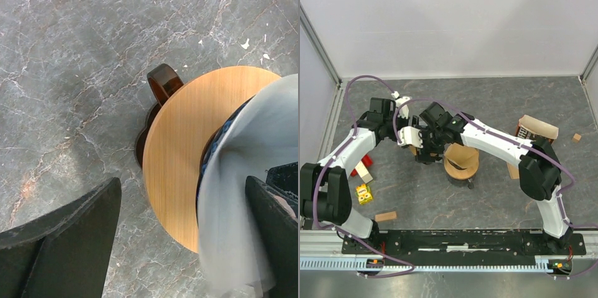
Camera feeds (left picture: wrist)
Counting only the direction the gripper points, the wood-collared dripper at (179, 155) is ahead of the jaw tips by 1.5 centimeters.
